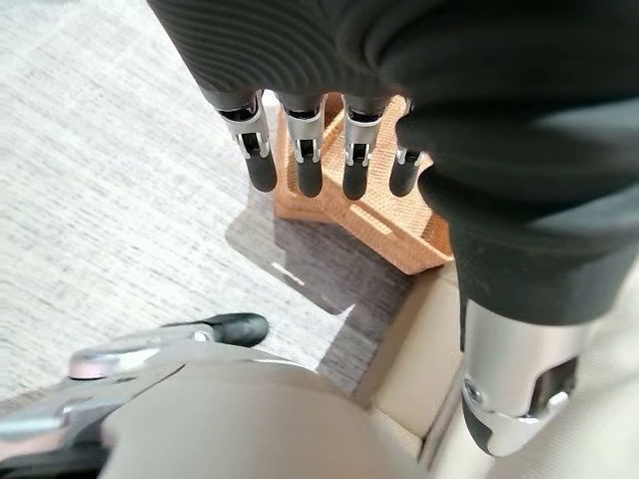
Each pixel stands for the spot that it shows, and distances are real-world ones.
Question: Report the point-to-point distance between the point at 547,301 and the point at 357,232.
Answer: 18.3 inches

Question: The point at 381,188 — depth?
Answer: 22.9 inches

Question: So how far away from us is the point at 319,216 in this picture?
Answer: 23.9 inches

